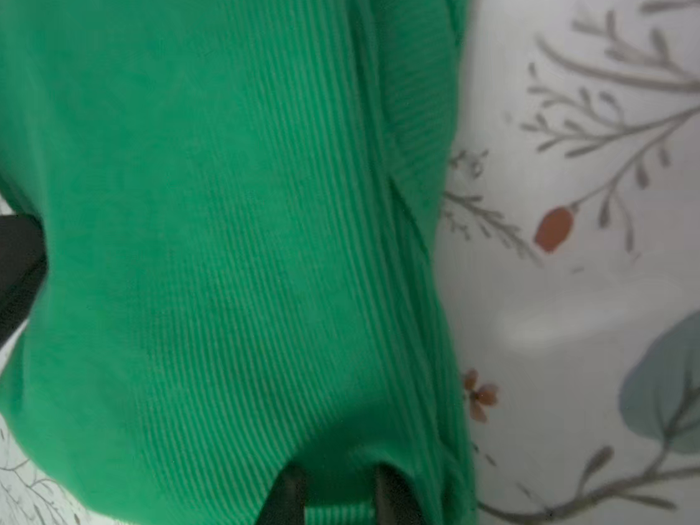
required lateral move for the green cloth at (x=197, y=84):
left
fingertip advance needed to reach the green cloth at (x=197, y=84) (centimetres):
3.9
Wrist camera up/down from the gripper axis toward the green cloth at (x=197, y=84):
up
